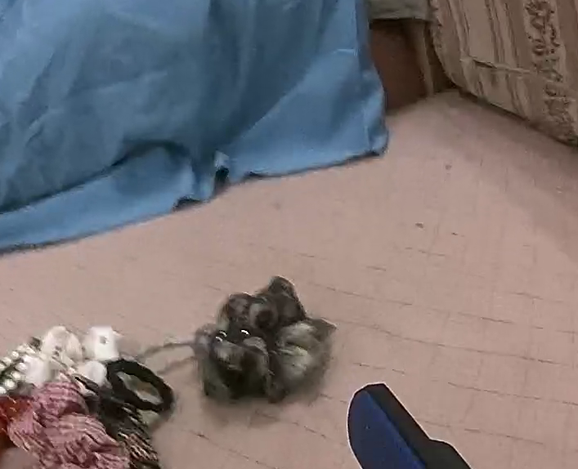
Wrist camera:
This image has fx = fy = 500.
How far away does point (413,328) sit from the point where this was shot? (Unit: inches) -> 14.6in.
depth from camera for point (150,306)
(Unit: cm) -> It's about 44.5cm away.
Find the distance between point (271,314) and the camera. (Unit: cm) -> Somewhere near 34.9cm.
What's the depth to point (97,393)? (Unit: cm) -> Roughly 31.1cm.
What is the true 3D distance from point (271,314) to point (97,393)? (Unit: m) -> ~0.133m
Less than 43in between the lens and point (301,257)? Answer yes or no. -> Yes
